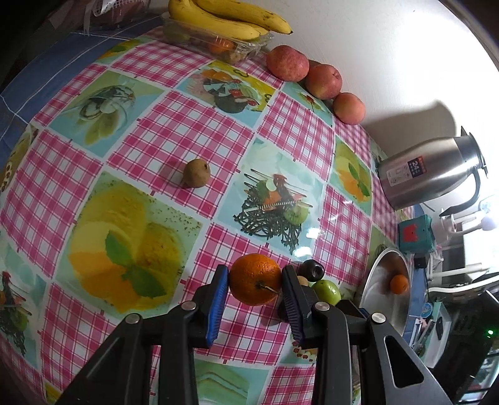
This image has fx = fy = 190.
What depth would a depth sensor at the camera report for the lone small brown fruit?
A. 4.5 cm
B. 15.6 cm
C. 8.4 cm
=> B
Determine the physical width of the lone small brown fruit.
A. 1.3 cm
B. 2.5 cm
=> B
